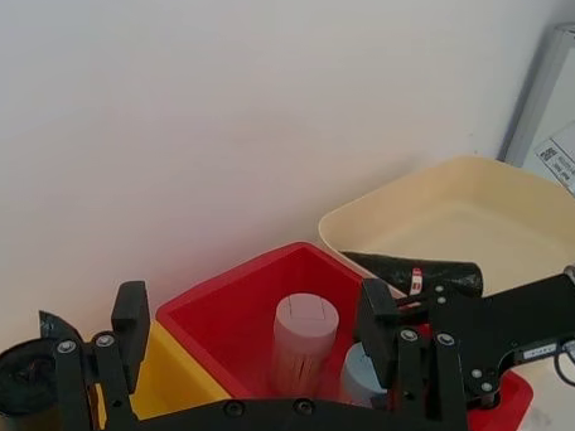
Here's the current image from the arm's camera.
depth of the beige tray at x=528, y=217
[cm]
72.6 cm
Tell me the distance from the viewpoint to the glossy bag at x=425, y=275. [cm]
50.2 cm
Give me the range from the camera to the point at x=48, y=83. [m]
0.308 m
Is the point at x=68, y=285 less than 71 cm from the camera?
Yes
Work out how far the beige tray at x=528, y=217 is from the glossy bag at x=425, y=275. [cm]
30.7 cm
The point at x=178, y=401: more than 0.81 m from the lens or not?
No
